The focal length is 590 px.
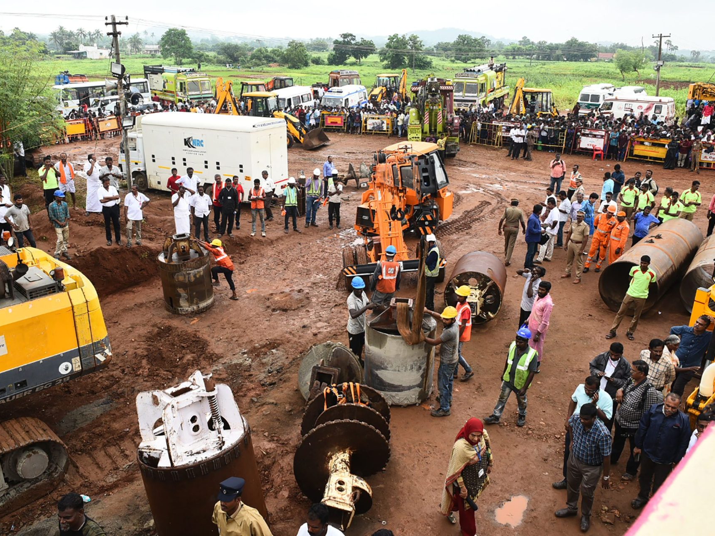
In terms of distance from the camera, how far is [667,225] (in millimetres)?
12907

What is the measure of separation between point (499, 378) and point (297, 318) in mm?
4189

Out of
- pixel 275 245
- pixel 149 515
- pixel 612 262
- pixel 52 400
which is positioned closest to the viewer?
pixel 149 515

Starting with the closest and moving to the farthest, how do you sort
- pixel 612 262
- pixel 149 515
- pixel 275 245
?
pixel 149 515, pixel 612 262, pixel 275 245

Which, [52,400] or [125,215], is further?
[125,215]

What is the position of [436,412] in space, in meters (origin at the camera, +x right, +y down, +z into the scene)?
(1.13, 2.06, 8.37)

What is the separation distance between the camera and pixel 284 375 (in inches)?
381

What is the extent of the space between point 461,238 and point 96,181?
31.6 ft

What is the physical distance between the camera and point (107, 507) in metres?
6.96

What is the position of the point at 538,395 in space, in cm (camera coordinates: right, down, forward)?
(277, 196, 903)

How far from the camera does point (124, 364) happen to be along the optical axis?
1012 centimetres

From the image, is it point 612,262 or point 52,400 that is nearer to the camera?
point 52,400

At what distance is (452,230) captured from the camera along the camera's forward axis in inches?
678

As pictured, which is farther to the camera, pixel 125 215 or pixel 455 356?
pixel 125 215

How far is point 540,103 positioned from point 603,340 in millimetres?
24714

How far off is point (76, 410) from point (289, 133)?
2115cm

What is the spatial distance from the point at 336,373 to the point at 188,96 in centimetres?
3373

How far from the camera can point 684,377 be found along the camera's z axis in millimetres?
7846

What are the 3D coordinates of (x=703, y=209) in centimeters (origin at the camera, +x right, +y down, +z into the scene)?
(1089, -184, 1866)

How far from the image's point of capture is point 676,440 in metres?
6.15

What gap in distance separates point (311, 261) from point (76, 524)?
1010 centimetres

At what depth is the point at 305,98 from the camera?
34.9 metres

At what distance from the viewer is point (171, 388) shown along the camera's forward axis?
19.2ft
